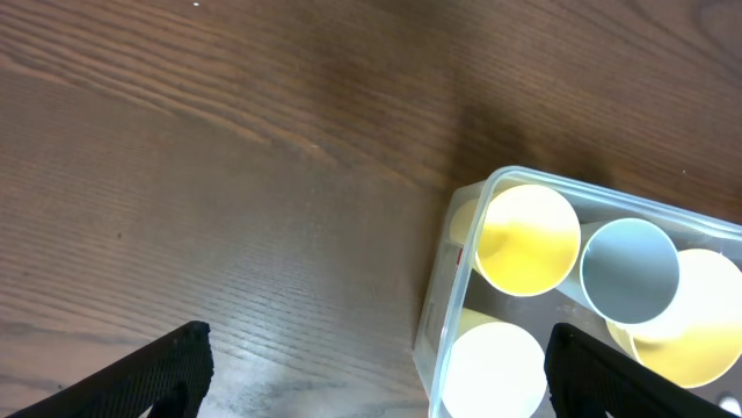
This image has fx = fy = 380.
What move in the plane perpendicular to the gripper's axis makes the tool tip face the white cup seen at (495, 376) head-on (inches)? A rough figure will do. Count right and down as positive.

3, 5

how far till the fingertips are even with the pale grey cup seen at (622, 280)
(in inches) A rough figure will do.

7

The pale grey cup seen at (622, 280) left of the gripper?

no

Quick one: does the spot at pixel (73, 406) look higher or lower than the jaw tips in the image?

lower

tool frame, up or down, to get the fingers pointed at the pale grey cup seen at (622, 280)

down

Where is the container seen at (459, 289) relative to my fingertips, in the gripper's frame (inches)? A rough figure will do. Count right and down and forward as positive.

2, 3, 5

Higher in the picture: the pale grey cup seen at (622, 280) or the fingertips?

the pale grey cup seen at (622, 280)

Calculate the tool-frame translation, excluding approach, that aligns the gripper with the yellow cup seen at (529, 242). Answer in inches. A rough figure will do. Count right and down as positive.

5, 3

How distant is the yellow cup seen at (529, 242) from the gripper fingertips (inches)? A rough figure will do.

10

